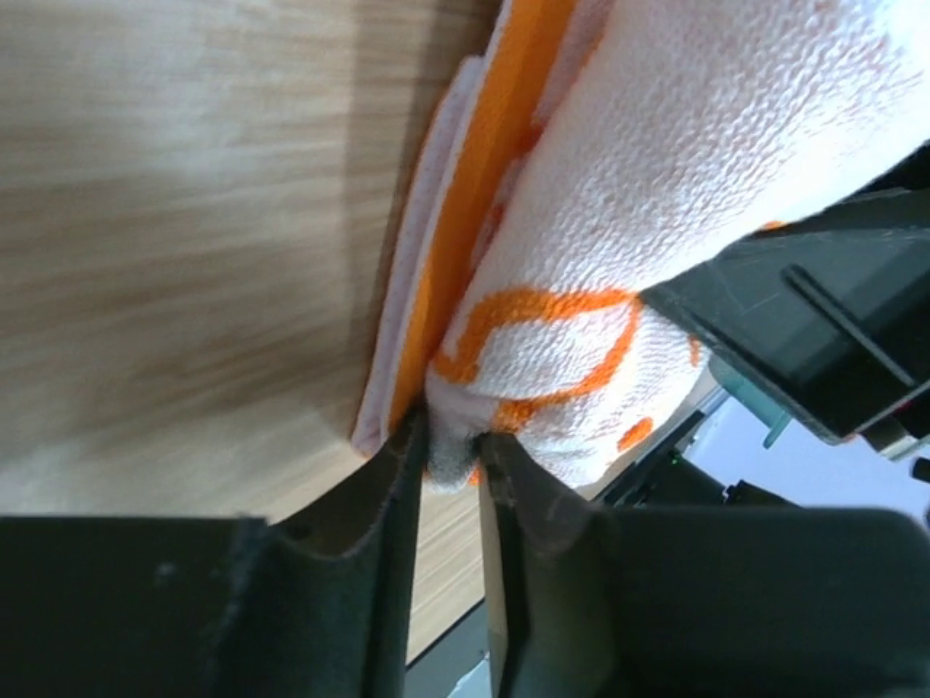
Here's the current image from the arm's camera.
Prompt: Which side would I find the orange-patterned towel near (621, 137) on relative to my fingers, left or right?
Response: right

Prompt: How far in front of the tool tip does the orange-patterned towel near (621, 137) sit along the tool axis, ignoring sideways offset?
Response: 9mm

